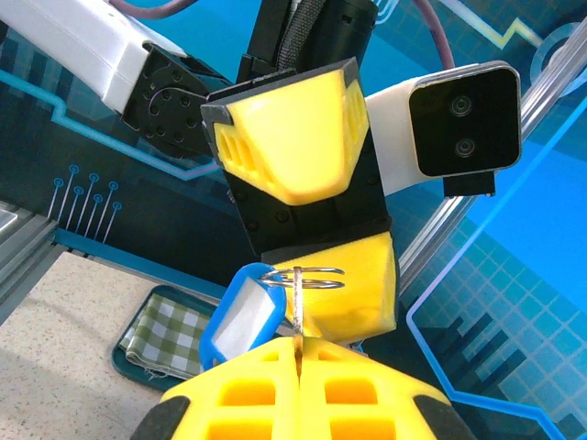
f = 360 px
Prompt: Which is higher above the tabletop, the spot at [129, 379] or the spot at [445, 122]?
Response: The spot at [445, 122] is higher.

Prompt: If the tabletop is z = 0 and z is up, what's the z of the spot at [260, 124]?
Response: Its height is 0.455 meters.

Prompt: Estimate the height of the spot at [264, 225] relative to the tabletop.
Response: Its height is 0.407 meters.

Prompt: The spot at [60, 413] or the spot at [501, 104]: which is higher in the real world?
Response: It's the spot at [501, 104].

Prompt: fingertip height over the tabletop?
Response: The tips are 0.412 meters up.

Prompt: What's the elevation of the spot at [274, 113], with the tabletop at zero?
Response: It's 0.459 meters up.

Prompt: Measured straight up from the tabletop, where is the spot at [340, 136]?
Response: Its height is 0.464 meters.

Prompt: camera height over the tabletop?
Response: It's 0.469 meters up.

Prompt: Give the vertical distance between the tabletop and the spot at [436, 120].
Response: Its height is 0.487 meters.

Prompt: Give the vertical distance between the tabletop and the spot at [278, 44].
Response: It's 0.482 meters up.

